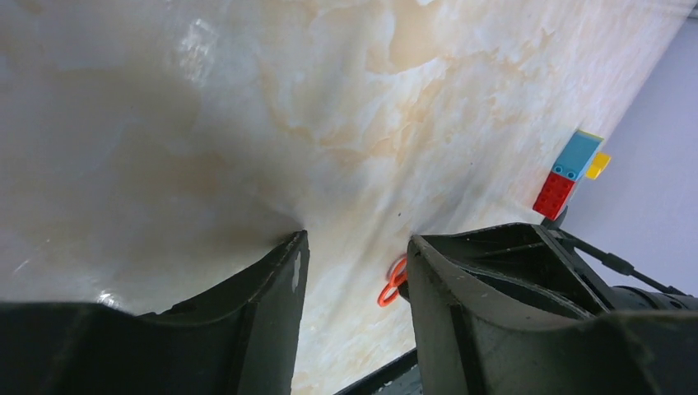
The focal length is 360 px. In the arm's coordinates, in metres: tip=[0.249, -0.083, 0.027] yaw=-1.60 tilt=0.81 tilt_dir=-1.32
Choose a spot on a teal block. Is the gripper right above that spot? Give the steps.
Teal block: at (573, 162)
Going straight down, the gripper lands at: (325, 222)
Error right in the picture ≈ 0.390 m
Error up in the picture ≈ -0.134 m, after correcting for the viewing angle (in raw pixels, the point is above the landing spot)
Picture right, in the arm's axes = (cos(yaw), sin(yaw)) = (cos(-1.60), sin(-1.60)) = (-0.029, -1.000)
Picture up, in the arm's axes = (-sin(yaw), cos(yaw)) = (1.000, -0.029)
Move = error right * picture right + error up * picture up = 0.390 * (-0.029, -1.000) + (-0.134) * (1.000, -0.029) = (-0.145, -0.386) m
Goal = tip + move = (0.249, -0.083) + (-0.145, -0.386) = (0.104, -0.469) m
Distance to move = sqrt((-0.145)^2 + (-0.386)^2) = 0.412 m
Lined up (within 0.02 m)? 0.412 >= 0.02, so no
